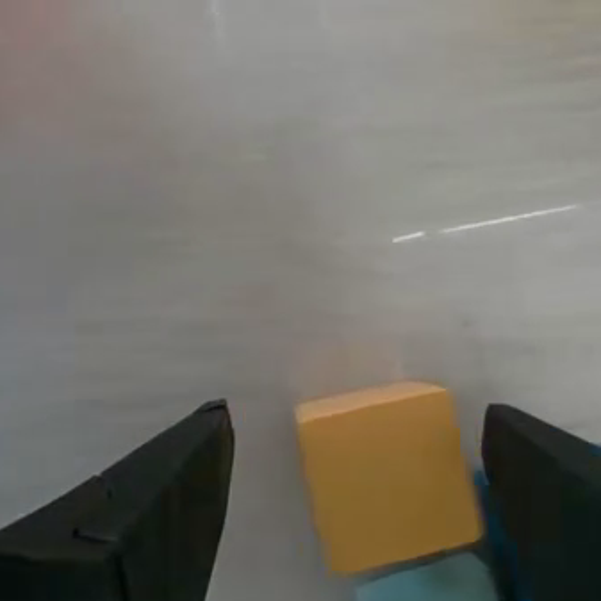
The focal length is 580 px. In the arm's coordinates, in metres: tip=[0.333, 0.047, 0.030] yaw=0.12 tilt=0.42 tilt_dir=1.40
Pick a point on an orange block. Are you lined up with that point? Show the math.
Orange block: pixel (380, 436)
Going straight down, the gripper lands at: (362, 427)
Error right in the picture: about 0.003 m
Error up in the picture: about -0.001 m
Picture right, in the arm's axes = (cos(yaw), sin(yaw)) = (cos(0.12), sin(0.12)) = (0.993, 0.120)
Picture up, in the arm's axes = (-sin(yaw), cos(yaw)) = (-0.120, 0.993)
Move = error right * picture right + error up * picture up = 0.003 * (0.993, 0.120) + (-0.001) * (-0.120, 0.993) = (0.003, -0.001) m
New position = tip + move = (0.333, 0.047) + (0.003, -0.001) = (0.336, 0.046) m
Length of the move = sqrt(0.003^2 + (-0.001)^2) = 0.003 m
Lined up (within 0.02 m)? 0.003 < 0.02, so yes
